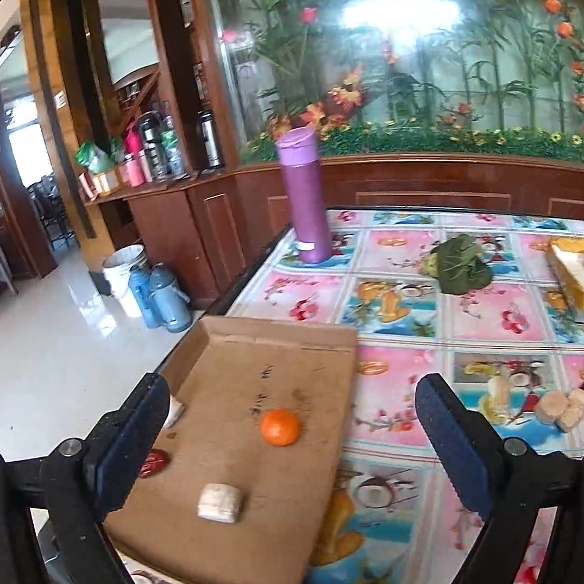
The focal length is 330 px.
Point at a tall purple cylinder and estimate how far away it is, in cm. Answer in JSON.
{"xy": [299, 148], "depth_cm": 47.5}
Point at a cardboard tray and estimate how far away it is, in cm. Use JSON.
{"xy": [229, 369], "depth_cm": 38.7}
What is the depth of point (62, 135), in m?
1.59
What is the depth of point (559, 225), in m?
0.50
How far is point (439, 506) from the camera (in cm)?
20.9
